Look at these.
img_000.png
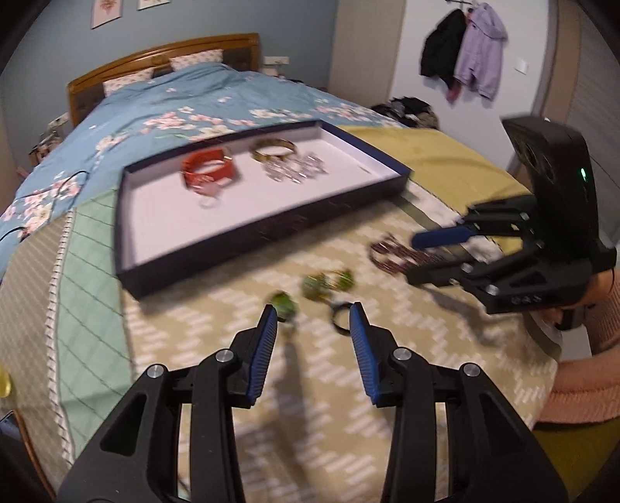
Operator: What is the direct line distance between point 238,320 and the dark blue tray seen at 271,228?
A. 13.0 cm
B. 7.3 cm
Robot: B.
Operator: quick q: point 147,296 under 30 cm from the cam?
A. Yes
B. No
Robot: A.
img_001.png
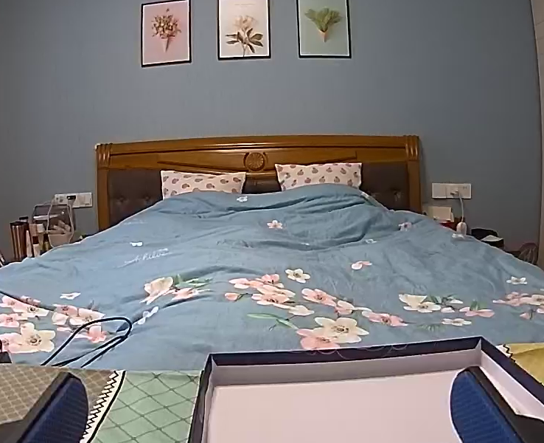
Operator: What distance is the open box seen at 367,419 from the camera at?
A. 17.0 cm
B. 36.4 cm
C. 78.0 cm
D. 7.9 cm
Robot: B.
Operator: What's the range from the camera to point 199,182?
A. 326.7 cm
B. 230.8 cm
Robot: B.
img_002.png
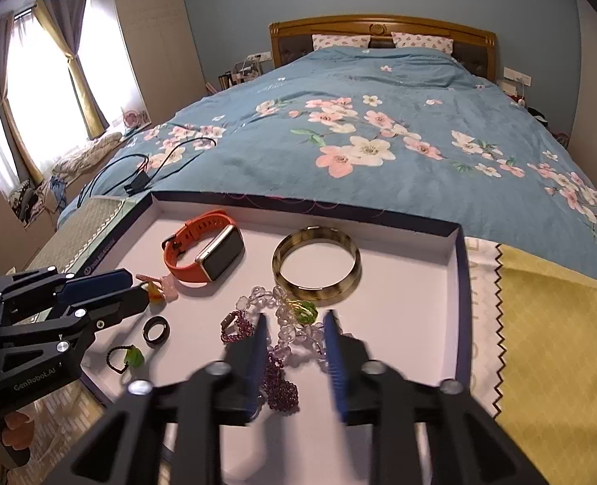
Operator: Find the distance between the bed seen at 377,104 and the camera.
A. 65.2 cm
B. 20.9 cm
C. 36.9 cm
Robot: A.
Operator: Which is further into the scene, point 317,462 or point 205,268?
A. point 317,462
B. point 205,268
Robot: B.
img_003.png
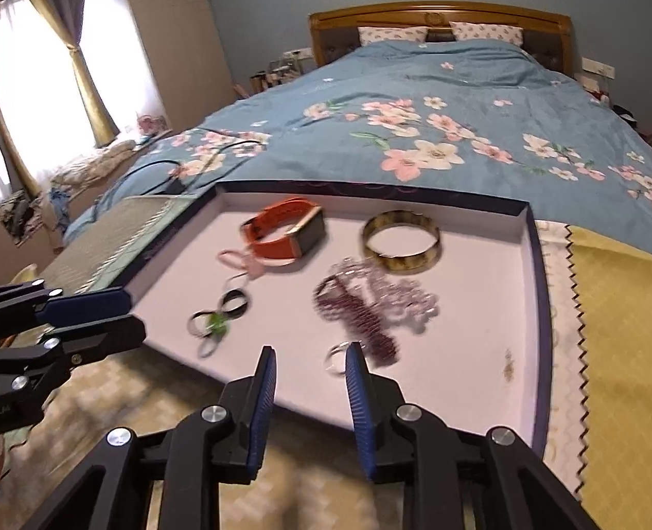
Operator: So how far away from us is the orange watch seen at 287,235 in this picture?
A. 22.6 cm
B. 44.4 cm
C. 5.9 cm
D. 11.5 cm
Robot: A.
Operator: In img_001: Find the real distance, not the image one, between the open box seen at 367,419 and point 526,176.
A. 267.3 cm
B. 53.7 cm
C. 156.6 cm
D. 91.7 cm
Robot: A.
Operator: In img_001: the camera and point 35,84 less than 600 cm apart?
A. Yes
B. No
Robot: A.
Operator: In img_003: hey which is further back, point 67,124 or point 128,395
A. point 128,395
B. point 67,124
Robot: B.
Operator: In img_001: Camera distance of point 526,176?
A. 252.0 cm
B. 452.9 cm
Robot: A.
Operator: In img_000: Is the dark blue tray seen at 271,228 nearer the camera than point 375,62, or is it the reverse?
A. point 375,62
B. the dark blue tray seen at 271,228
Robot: B.
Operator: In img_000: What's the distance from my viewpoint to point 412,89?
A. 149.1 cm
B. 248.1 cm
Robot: A.
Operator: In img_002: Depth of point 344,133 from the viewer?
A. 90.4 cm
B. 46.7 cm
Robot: B.
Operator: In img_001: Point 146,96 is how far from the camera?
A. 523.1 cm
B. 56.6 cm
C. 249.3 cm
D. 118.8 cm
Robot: C.
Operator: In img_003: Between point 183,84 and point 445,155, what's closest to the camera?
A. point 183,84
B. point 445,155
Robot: B.
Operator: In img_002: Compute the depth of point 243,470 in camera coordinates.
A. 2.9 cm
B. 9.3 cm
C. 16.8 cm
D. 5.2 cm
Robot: B.
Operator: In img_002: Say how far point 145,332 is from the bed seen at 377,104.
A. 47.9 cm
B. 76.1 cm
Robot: B.
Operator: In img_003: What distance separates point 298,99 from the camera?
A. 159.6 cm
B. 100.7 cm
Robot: B.
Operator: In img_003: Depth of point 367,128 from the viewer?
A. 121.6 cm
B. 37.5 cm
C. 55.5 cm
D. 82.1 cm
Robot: C.
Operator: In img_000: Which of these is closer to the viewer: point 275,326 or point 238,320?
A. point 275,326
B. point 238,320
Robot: A.
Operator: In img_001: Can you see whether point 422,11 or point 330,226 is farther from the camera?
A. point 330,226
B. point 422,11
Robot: B.
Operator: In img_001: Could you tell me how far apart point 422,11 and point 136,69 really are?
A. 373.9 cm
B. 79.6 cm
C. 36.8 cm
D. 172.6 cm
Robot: D.
